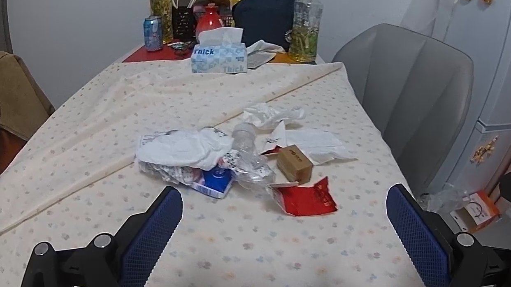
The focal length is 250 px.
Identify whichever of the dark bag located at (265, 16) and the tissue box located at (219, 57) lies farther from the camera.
the dark bag
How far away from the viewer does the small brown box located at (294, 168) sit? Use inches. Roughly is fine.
12 in
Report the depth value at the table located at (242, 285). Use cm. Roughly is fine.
20 cm
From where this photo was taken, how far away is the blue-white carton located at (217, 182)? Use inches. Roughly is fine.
11 in
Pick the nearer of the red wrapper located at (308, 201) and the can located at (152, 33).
the red wrapper
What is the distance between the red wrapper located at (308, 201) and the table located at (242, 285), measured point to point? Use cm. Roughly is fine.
13 cm
